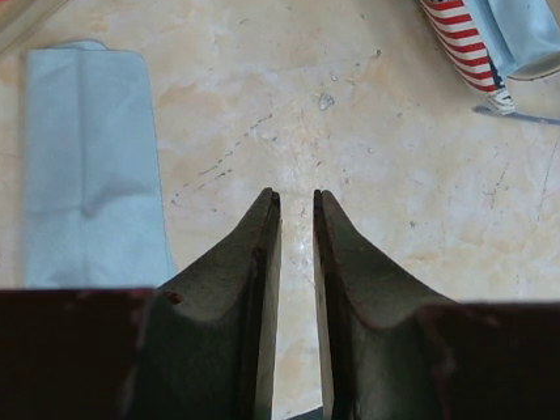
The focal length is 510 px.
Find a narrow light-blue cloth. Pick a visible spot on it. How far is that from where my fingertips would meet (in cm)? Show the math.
Where the fingertips would meet: at (297, 204), depth ≈ 14.9 cm
Narrow light-blue cloth: at (94, 232), depth ≈ 23.6 cm
Ahead = object depth - fingertip depth = 23.6 - 14.9 = 8.7 cm
Right of the fingertips ≈ -9.3 cm
Down from the fingertips ≈ 2.4 cm
Straight-line distance = sqrt(ahead^2 + right^2 + down^2) = sqrt(8.7^2 + (-9.3)^2 + 2.4^2) = 13.0 cm
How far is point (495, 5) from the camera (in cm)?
29.2
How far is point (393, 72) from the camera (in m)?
0.30
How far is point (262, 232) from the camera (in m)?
0.11
